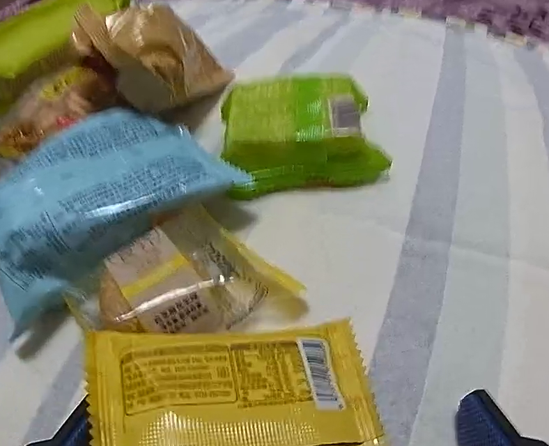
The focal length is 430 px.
Question: Estimate the camera's range to the yellow snack packet located at column 230, row 420.
Answer: 0.096 m

Question: Is the light blue pack located at column 91, row 204 out past 0.2 m from the camera? True or false?
Answer: false

Question: the camera and the spot at column 516, row 384 less than 0.05 m apart? True or false?
Answer: false

Question: Depth to the green pack located at column 299, row 128, please.
Answer: 0.168 m

Question: How far away from the viewer does the spot at column 302, row 143 sit?
Answer: 0.166 m

